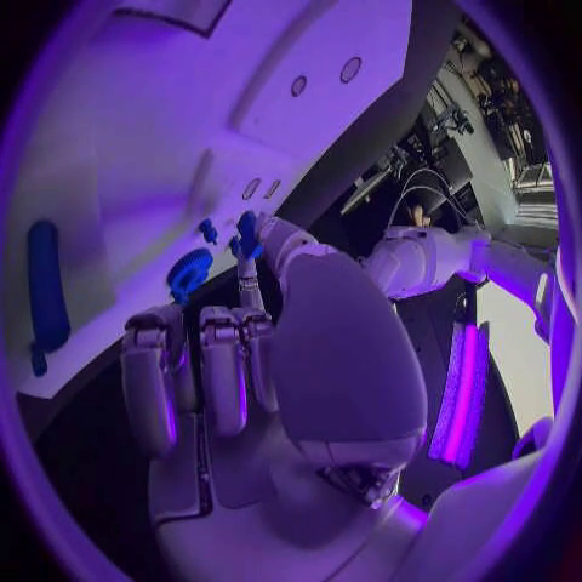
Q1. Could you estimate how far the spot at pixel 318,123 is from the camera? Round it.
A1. Estimated at 12 cm.

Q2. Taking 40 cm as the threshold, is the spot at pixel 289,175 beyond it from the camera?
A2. No.

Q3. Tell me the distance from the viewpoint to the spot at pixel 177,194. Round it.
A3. 9 cm from the camera.

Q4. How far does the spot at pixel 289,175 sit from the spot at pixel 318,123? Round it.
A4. The distance is about 7 cm.

